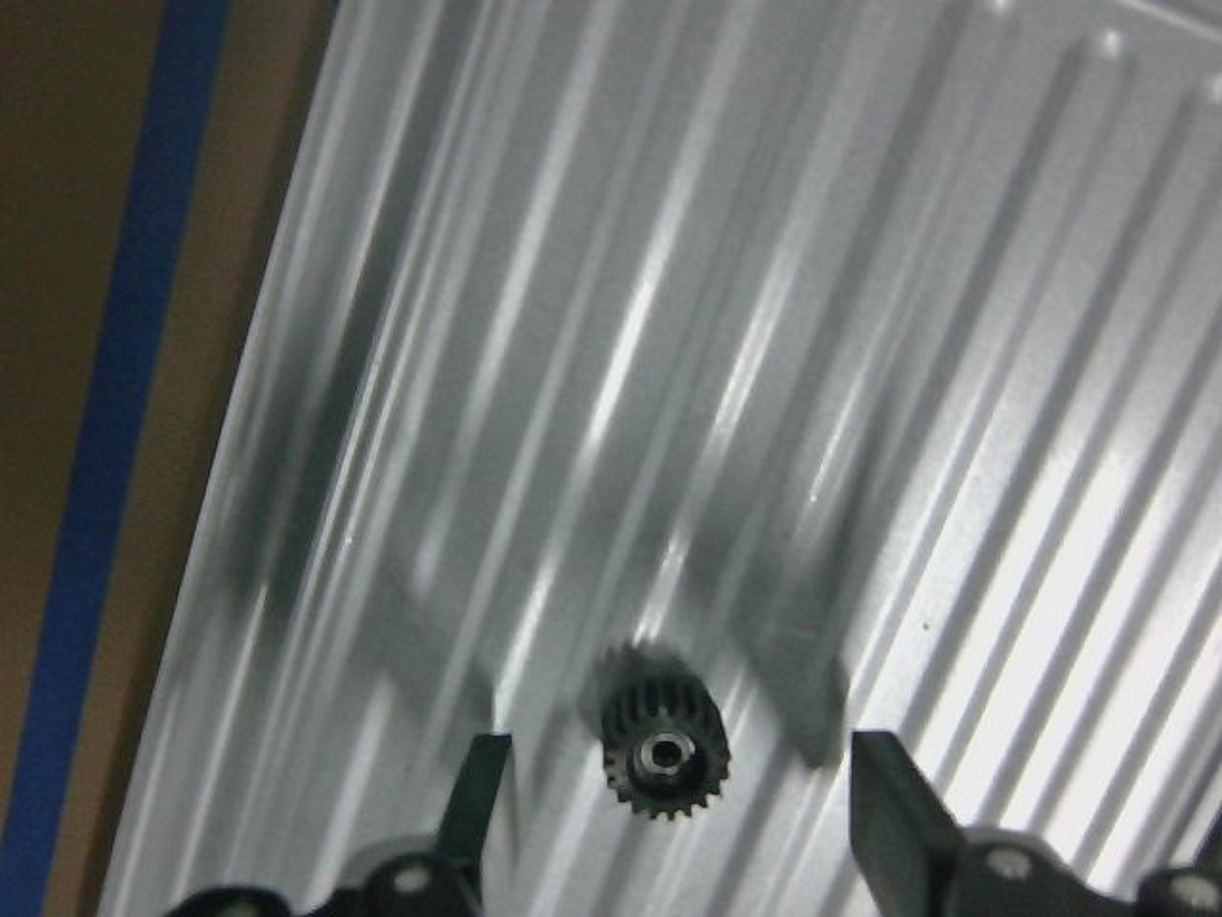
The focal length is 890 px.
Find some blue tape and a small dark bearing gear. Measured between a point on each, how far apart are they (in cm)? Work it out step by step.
Blue tape: at (134, 335), depth ≈ 14.6 cm
Small dark bearing gear: at (663, 734), depth ≈ 14.9 cm
Difference across the image ≈ 11.0 cm
Depth difference = 14.9 - 14.6 = 0.3 cm
Straight-line distance = √(difference across the image² + depth difference²) = √(11.0² + 0.3²) = 11.0 cm
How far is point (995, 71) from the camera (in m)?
0.138
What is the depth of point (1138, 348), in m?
0.147
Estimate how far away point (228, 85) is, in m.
0.139
